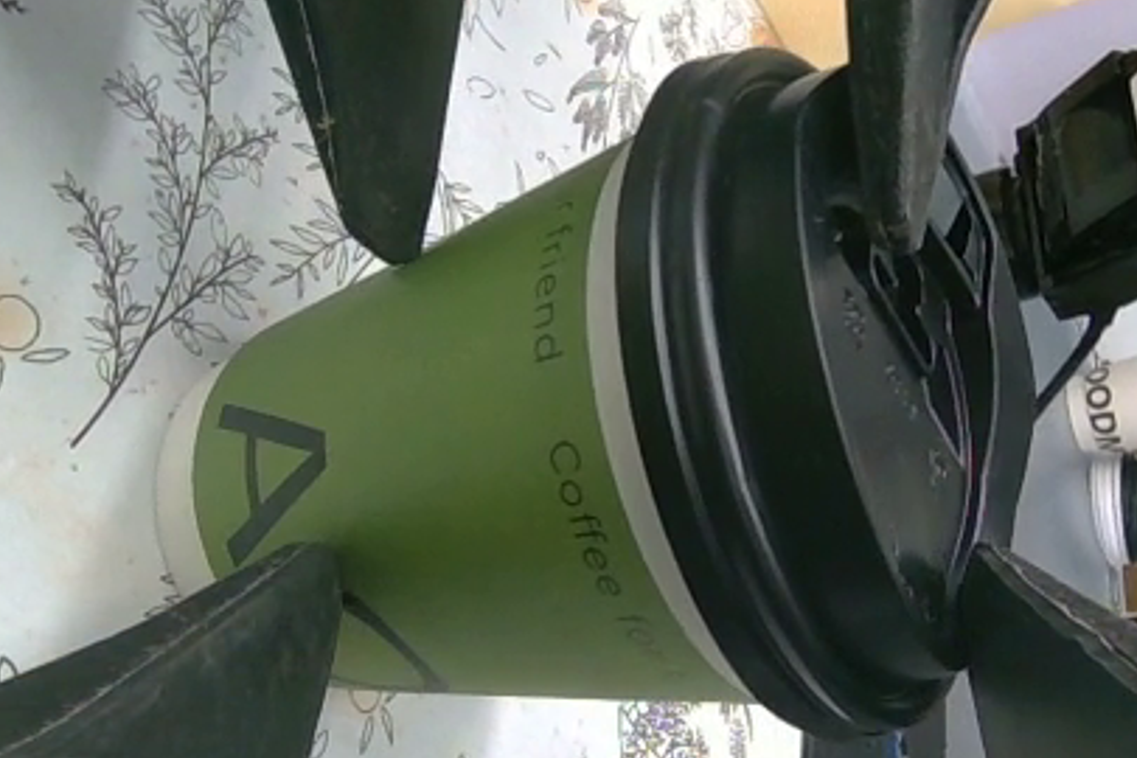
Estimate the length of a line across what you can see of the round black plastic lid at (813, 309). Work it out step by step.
Real size ≈ 8.0 cm
Opposite edges: (756, 52), (905, 723)
Size in the image = sqrt((905 - 756)^2 + (723 - 52)^2) = 687 px
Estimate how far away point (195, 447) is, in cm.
16.9
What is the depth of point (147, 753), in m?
0.09
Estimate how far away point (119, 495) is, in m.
0.17
